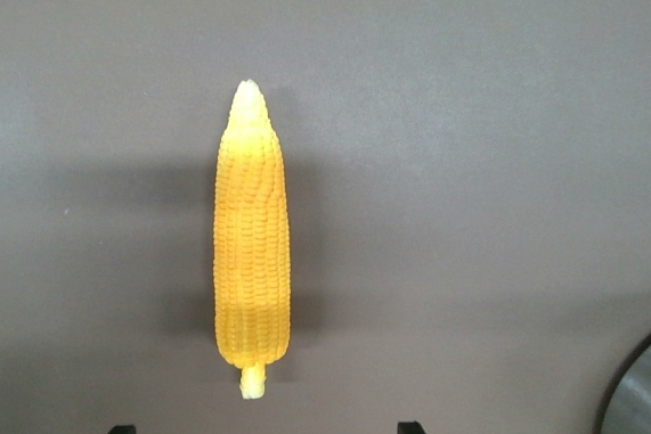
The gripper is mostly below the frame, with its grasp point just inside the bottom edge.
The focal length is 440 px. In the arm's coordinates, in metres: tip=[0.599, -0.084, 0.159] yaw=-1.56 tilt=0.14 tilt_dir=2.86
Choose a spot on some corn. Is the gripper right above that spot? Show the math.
Corn: pixel (251, 209)
Where the gripper would land: (287, 307)
Gap right in the image ≈ -0.020 m
Gap up in the image ≈ 0.066 m
Image right, in the arm's axes = (cos(yaw), sin(yaw)) = (cos(-1.56), sin(-1.56)) = (0.011, -1.000)
Image up, in the arm's axes = (-sin(yaw), cos(yaw)) = (1.000, 0.011)
Move = gap right × image right + gap up × image up = -0.020 × (0.011, -1.000) + 0.066 × (1.000, 0.011) = (0.066, 0.021) m
New position = tip + move = (0.599, -0.084) + (0.066, 0.021) = (0.665, -0.063) m
Distance to move = √(0.066² + 0.021²) = 0.069 m
Lined up (within 0.02 m)? 0.069 ≥ 0.02, so no
